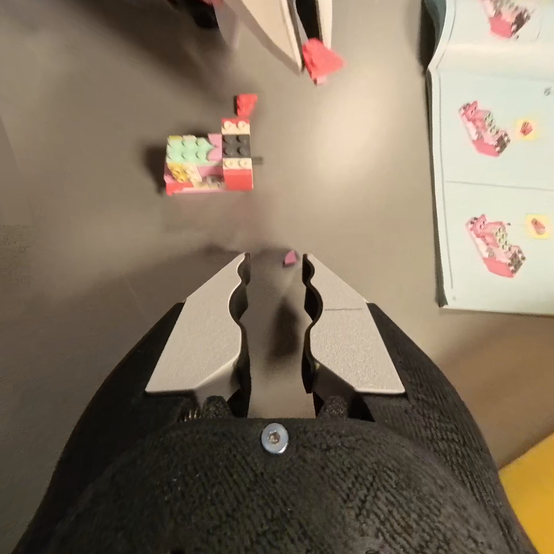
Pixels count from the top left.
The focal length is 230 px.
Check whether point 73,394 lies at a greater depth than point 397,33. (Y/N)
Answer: N
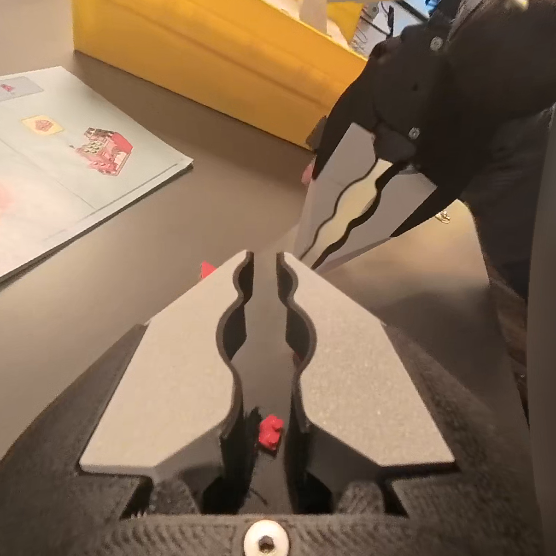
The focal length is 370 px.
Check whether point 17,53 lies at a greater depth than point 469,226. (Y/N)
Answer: N
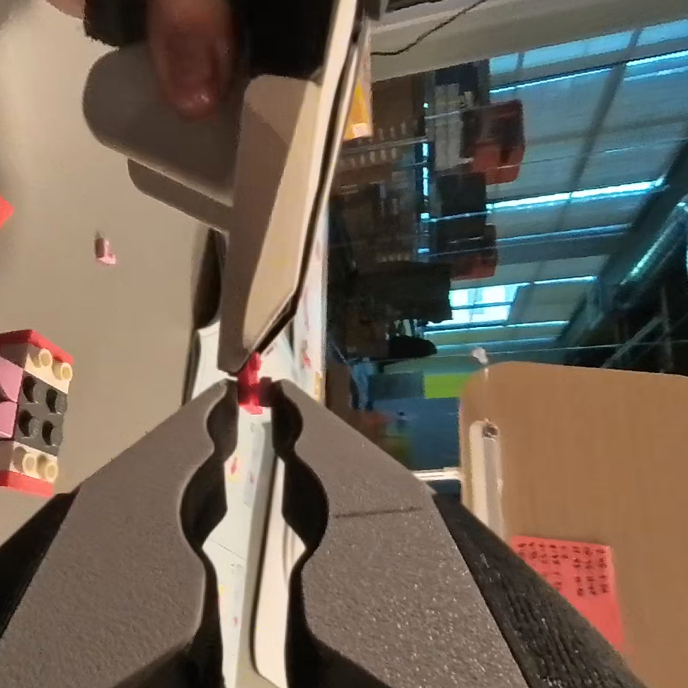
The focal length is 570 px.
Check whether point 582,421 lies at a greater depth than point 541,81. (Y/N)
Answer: N
